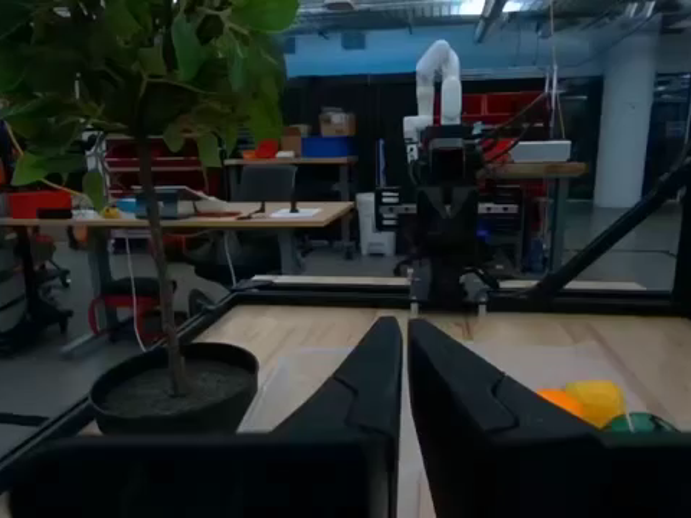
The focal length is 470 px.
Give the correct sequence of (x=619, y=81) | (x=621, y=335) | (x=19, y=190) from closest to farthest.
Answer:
(x=621, y=335) → (x=19, y=190) → (x=619, y=81)

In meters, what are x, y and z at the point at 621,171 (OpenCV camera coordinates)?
(2.757, -0.871, 4.532)

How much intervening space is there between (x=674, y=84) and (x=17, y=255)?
5682mm

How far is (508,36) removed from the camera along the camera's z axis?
4660 mm

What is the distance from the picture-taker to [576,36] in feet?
14.781

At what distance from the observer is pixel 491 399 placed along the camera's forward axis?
66 mm

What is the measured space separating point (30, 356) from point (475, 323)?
289.4cm

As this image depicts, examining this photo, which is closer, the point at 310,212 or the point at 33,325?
the point at 310,212

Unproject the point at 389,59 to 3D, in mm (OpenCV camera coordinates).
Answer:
(445, -1997, 4654)

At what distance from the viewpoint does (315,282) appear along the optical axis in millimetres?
894

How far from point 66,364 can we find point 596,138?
16.165 ft

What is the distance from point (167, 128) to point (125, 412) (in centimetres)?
20.1

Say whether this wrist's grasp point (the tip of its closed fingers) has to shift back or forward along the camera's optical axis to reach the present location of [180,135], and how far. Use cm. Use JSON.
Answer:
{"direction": "forward", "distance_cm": 20.8}

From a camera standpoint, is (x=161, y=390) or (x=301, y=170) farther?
(x=301, y=170)

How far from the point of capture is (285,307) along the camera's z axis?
79.5cm

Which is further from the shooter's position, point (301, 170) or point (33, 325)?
point (301, 170)

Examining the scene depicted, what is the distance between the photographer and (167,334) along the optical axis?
35.5cm

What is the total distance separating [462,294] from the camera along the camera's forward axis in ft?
2.467

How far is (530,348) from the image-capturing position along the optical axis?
0.602 m

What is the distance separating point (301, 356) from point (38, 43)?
0.438 m

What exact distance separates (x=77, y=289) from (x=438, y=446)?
153.03 inches

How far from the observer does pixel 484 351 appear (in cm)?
59.7

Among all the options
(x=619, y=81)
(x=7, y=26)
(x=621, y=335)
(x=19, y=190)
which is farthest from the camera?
(x=619, y=81)

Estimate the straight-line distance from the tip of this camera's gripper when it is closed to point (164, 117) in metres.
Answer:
0.257

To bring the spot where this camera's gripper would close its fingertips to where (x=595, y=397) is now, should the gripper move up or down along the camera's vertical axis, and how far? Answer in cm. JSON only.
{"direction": "down", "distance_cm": 10.0}

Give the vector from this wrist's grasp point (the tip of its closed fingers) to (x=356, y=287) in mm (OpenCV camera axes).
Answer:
(7, 31, 743)

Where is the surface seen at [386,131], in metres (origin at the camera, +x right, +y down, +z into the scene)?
(0.363, -1.112, 4.067)
